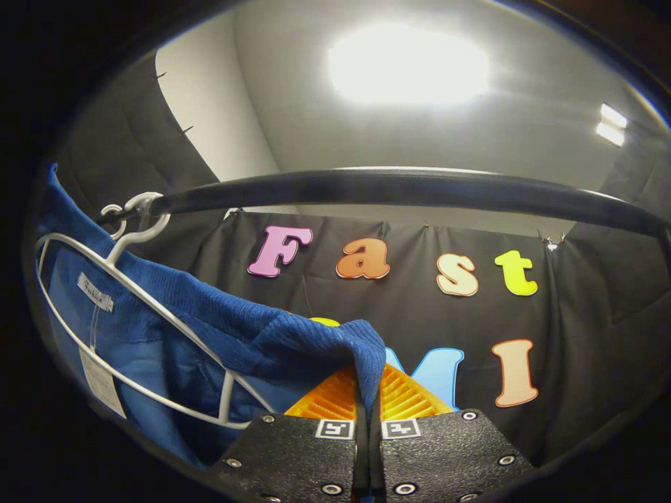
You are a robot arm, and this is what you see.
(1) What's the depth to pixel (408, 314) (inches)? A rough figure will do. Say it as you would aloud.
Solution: Twenty-five inches.
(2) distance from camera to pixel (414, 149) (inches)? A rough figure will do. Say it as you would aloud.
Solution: Sixty-six inches.
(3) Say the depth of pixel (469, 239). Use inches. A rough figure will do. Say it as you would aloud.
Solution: Thirty-three inches.
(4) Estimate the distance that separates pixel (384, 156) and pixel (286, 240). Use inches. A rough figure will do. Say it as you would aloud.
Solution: Fifty-seven inches.
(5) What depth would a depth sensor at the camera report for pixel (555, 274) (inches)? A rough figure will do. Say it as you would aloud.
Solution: Twenty-two inches.
